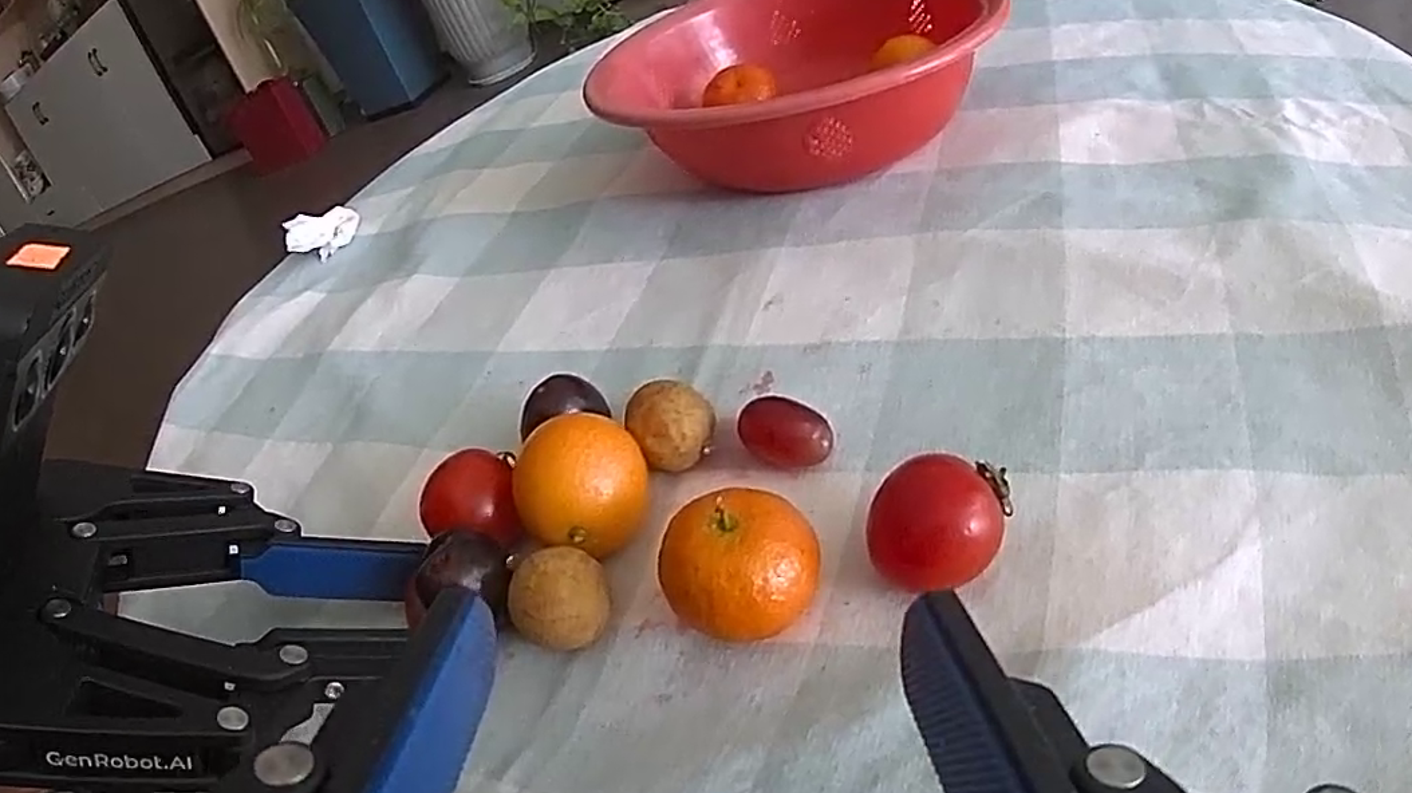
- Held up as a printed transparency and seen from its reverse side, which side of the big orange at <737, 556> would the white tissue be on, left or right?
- right
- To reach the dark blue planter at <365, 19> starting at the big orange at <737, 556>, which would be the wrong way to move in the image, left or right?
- right
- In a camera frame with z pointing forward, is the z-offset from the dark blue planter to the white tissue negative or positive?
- negative
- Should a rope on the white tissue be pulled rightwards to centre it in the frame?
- yes
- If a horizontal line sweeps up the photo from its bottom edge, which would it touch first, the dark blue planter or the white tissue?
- the white tissue
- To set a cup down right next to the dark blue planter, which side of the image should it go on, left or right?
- left
